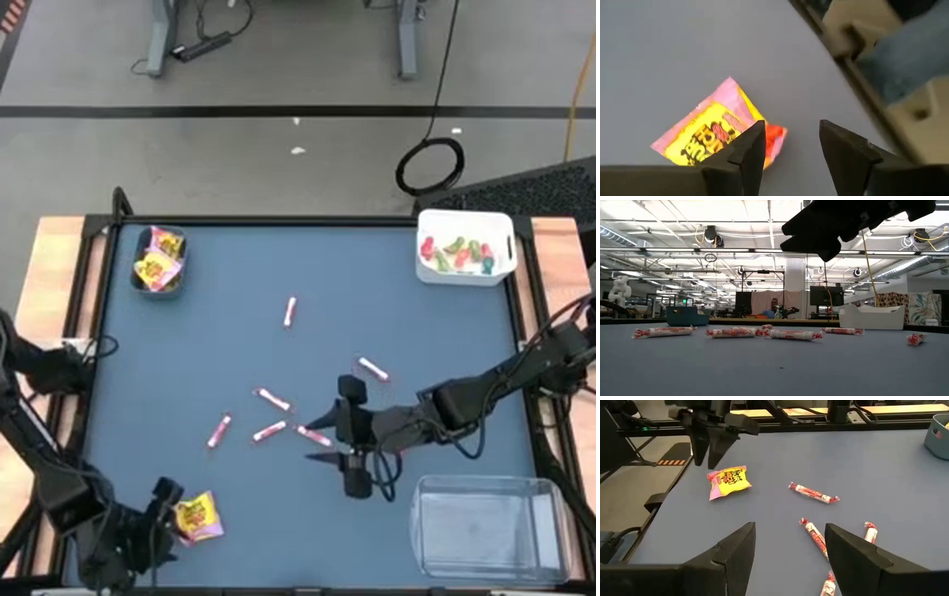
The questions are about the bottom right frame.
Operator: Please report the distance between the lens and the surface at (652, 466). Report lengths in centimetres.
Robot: 166.7 centimeters.
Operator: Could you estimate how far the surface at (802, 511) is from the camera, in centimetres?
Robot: 28.5 centimeters.
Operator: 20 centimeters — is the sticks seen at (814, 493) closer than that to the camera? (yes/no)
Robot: No.
